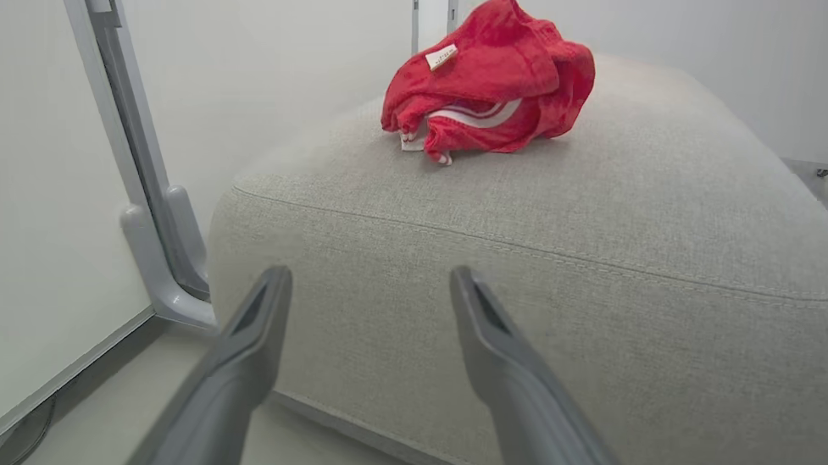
[request] Any idea how wide the clothing is?
[reply] Roughly 5.6 inches
[request] Do you think the seat or the clothing is closer to the camera?
[reply] The seat
